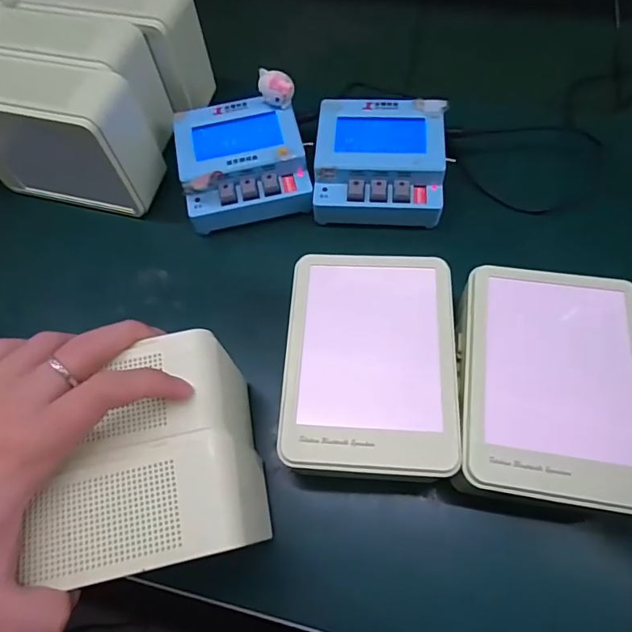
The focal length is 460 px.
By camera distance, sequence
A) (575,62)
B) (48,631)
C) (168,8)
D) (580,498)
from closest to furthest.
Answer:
1. (48,631)
2. (580,498)
3. (168,8)
4. (575,62)

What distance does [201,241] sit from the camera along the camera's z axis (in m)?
0.393

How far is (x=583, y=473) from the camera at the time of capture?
0.249 m

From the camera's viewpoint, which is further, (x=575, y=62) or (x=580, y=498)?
(x=575, y=62)

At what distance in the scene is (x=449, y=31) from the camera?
50.7 cm

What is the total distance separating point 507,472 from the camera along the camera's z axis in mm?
252

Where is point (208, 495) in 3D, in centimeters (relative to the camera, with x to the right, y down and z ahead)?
(-4.9, 8.1, 21.0)

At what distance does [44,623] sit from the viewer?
0.182 meters

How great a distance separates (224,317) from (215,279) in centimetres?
3.4

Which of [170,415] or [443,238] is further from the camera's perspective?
[443,238]

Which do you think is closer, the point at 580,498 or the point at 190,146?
the point at 580,498

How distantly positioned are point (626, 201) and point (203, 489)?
0.378 meters

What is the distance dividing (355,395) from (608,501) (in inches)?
5.94

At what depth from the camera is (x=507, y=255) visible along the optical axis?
1.299 feet

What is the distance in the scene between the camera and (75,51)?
0.352 metres

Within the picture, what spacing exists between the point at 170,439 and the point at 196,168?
23.0 cm

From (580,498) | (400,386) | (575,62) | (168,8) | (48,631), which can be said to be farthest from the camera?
(575,62)

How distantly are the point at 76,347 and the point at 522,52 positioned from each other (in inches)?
19.94

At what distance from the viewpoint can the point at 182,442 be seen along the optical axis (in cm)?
21.9

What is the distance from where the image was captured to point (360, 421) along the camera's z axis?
0.310m

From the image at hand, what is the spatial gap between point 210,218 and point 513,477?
29.4 cm

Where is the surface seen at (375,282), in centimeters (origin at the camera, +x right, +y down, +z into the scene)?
(4.1, -2.3, 32.1)

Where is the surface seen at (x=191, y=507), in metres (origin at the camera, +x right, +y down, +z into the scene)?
(-0.056, 0.085, 0.208)
